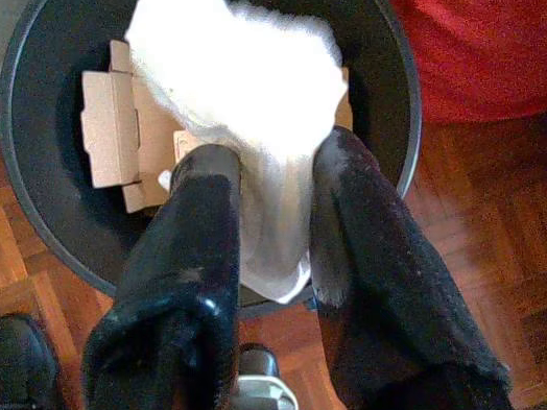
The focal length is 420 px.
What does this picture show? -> It shows a gripper holding a crumpled white item above a black bin that has cardboard in it.
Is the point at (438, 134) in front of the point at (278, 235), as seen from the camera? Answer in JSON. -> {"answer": false}
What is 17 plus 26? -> 17 plus 26 is 43.
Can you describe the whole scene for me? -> Two dark gripper fingers are holding a soft, crumpled white item over a round black bin with pieces of brown cardboard inside. The bin stands on a reddish-brown wooden parquet floor. Some red fabric is visible at the top right, and there is a dark shoe at the lower left.
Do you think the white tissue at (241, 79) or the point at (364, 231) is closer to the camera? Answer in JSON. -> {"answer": "point at (364, 231)"}
